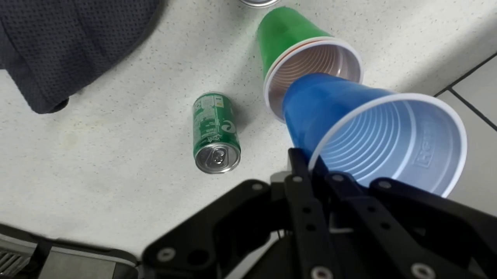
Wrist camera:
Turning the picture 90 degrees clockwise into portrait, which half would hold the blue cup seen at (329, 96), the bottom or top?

Bottom.

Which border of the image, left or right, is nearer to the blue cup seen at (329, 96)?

Right.

